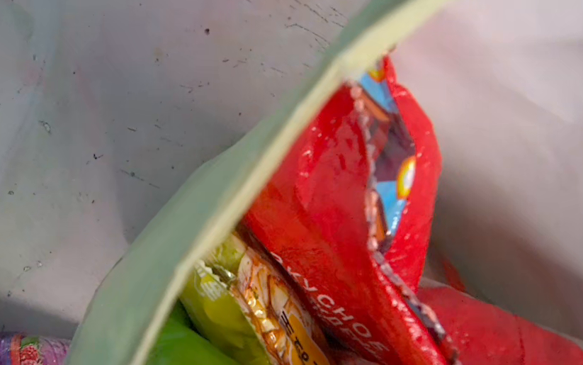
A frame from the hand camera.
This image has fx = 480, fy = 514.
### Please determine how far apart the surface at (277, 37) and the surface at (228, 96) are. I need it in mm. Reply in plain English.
Taking depth into account, the surface at (277, 37) and the surface at (228, 96) are 46 millimetres apart.

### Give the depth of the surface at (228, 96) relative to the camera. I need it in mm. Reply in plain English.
Seen from the camera, the surface at (228, 96) lies at a depth of 313 millimetres.

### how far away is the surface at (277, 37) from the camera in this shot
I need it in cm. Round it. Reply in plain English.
The surface at (277, 37) appears at a camera distance of 32 centimetres.

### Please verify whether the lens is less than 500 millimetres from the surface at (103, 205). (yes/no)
yes

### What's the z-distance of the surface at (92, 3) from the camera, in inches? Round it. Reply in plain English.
The surface at (92, 3) is at a depth of 12 inches.

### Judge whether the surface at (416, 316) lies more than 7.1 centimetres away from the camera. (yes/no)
yes

